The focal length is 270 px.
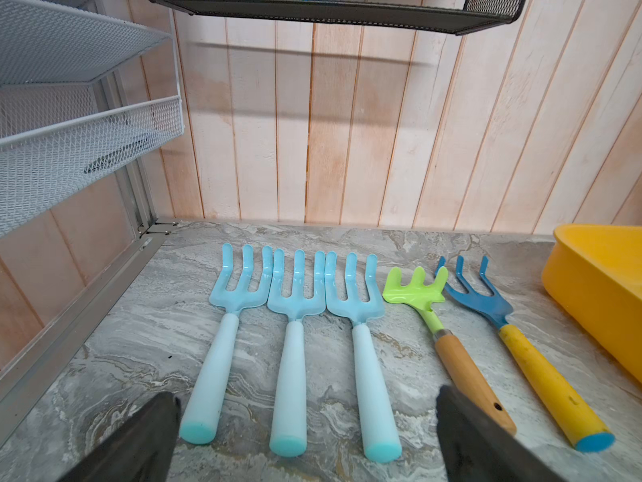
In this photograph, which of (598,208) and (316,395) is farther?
(598,208)

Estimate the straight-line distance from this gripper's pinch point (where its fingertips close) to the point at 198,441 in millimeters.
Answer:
142

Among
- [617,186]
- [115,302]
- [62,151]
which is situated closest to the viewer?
[62,151]

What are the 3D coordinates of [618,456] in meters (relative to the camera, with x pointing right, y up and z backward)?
(0.216, -0.147, -0.206)

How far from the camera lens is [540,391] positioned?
0.764 feet

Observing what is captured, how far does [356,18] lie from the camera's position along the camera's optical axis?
282mm

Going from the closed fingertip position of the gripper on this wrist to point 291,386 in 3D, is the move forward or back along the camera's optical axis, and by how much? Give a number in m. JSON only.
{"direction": "forward", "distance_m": 0.110}

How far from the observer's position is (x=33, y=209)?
16.7cm

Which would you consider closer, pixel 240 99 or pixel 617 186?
pixel 240 99

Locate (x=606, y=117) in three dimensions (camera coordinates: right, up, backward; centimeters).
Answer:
(43.4, 17.7, -43.8)

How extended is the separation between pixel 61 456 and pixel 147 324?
11.1 cm

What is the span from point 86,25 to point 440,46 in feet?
1.29

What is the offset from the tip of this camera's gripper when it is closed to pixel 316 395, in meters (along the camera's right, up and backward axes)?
(0.001, -0.068, -0.128)

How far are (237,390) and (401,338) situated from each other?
0.16 meters

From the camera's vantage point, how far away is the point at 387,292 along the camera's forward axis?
31.9 cm

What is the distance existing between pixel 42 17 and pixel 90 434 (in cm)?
27.5

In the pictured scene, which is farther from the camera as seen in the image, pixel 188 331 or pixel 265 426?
pixel 188 331

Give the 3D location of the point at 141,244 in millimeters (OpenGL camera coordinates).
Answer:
(-261, -4, -376)

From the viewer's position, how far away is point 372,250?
39.5 cm

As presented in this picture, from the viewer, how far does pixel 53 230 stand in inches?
11.12

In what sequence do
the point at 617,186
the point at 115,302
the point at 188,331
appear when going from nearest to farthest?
the point at 188,331, the point at 115,302, the point at 617,186

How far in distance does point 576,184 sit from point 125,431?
2.154 feet

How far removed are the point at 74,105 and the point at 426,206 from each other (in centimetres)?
51.4

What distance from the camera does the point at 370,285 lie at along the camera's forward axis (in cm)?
33.2

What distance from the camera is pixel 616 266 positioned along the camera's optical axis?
1.200 ft

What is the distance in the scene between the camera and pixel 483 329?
0.968 feet

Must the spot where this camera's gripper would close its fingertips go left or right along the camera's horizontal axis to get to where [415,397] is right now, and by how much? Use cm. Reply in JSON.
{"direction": "right", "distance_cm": 8.3}
